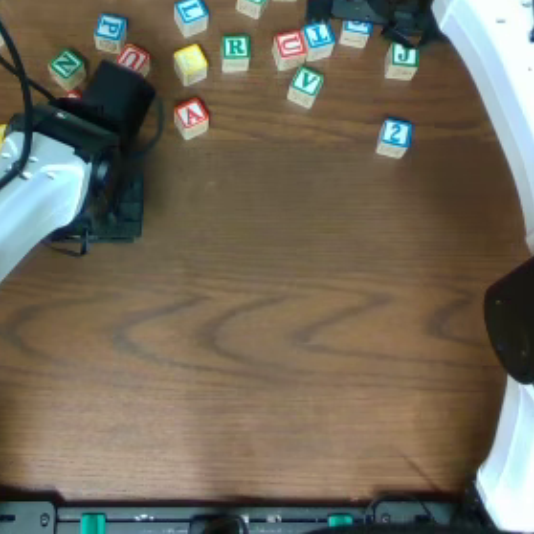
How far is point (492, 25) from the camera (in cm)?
51.1
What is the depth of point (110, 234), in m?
0.81
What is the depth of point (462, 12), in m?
0.53
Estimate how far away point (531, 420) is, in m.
0.58
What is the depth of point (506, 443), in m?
0.64
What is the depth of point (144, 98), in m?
0.74
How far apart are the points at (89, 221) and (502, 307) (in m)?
0.36
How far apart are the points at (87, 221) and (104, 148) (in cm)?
14.5
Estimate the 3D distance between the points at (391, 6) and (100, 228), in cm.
32.1
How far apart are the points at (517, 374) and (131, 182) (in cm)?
39.6
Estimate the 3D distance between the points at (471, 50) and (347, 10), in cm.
19.5
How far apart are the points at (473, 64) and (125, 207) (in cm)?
36.9
